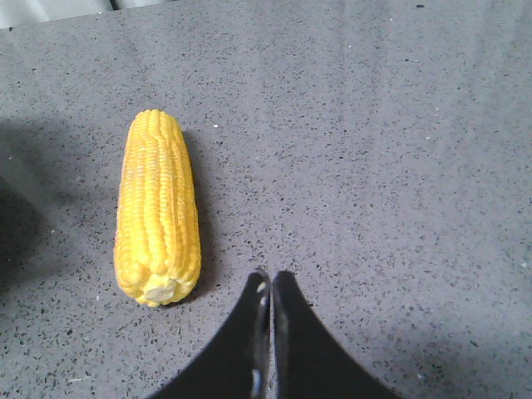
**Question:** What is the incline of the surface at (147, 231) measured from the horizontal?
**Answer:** 5 deg

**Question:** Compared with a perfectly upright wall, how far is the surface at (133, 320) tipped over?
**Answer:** 90 deg

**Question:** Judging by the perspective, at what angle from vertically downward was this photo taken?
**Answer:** 39 deg

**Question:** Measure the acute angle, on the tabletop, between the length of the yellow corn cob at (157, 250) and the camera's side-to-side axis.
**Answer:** 81 deg

